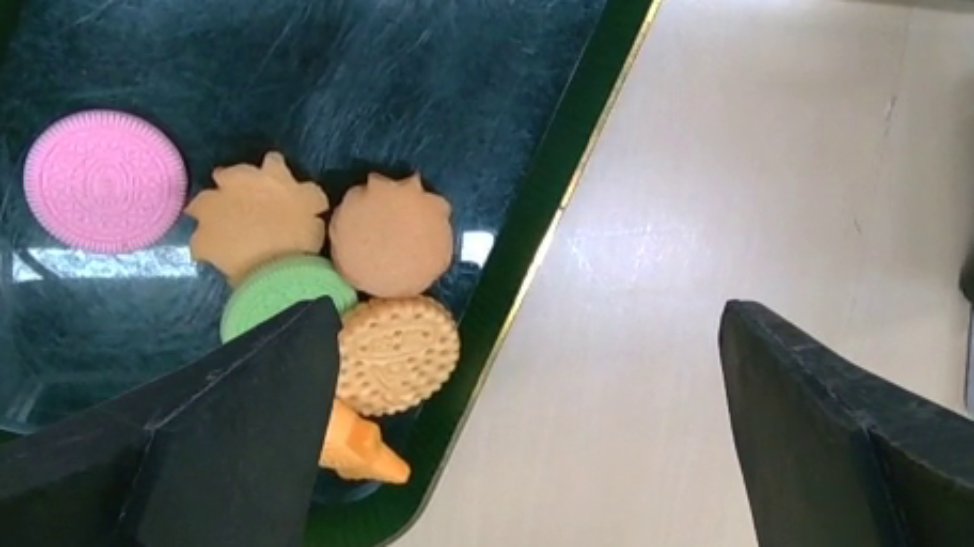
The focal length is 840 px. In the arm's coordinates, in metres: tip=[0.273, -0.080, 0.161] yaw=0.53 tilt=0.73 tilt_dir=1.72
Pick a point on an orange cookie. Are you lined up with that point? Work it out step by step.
Orange cookie: pixel (391, 233)
Where the gripper would land if lowered straight down: (415, 186)
Error right in the image ≈ -0.009 m
Error up in the image ≈ -0.016 m
Image right, in the arm's axes = (cos(yaw), sin(yaw)) = (cos(0.53), sin(0.53)) = (0.863, 0.506)
Image up, in the arm's axes = (-sin(yaw), cos(yaw)) = (-0.506, 0.863)
Move = error right × image right + error up × image up = -0.009 × (0.863, 0.506) + (-0.016) × (-0.506, 0.863) = (0.000, -0.018) m
Goal = tip + move = (0.273, -0.080) + (0.000, -0.018) = (0.273, -0.098) m
Length of the move = √(0.000² + (-0.018)²) = 0.018 m
Lined up (within 0.02 m)? 0.018 < 0.02, so yes
